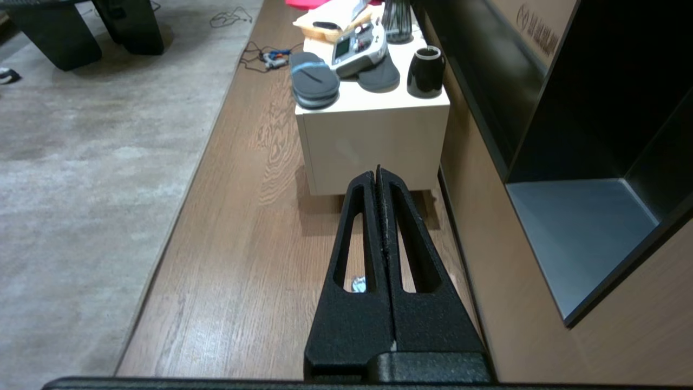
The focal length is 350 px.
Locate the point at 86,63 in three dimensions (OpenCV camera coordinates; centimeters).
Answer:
(-148.2, -72.8, 200.2)

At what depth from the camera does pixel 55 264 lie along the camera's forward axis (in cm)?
107.3

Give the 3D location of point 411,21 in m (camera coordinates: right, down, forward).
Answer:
(0.212, -0.533, 1.099)

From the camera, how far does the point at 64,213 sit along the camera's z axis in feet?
3.997

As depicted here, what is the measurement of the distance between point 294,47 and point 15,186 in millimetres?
1455

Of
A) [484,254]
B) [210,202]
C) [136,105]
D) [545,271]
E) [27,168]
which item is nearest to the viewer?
[545,271]

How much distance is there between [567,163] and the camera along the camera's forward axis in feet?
2.174

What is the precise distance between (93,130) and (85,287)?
865mm

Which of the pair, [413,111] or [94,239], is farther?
[94,239]

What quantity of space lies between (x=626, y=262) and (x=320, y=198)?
3.034 ft

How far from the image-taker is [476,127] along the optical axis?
2.759 ft

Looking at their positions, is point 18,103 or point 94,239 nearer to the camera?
point 94,239

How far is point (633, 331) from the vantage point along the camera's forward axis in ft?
1.237

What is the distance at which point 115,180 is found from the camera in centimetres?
132.5

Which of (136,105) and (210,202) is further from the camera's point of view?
(136,105)

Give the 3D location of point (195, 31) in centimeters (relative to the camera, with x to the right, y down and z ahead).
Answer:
(-96.4, -103.1, 226.5)

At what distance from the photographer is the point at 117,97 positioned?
1744 mm

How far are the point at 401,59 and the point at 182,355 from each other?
0.997 metres

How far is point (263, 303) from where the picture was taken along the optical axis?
3.131 feet

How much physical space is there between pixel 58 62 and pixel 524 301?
2.457m

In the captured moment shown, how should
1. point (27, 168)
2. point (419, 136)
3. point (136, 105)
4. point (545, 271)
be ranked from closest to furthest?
point (545, 271) → point (419, 136) → point (27, 168) → point (136, 105)

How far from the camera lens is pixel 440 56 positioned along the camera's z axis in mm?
846

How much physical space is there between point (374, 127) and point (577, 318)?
60.1cm
